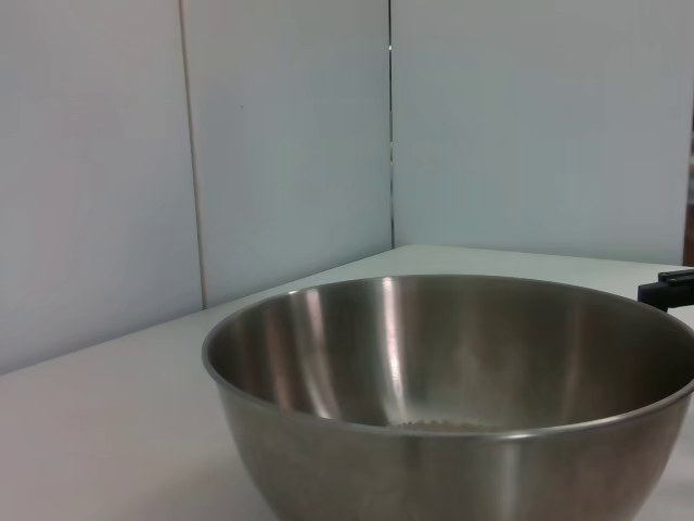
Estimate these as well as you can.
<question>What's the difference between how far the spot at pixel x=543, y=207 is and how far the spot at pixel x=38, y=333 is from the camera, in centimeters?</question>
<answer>It's 31 cm deeper.</answer>
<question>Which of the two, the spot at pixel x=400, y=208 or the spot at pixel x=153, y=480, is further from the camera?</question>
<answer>The spot at pixel x=400, y=208, I'd say.</answer>
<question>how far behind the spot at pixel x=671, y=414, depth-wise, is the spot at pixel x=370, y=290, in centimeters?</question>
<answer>The spot at pixel x=370, y=290 is farther by 17 cm.</answer>
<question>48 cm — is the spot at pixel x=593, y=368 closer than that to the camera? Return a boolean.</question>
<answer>True</answer>
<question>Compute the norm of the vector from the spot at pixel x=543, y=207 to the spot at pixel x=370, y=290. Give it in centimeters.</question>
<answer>I get 53 cm.</answer>
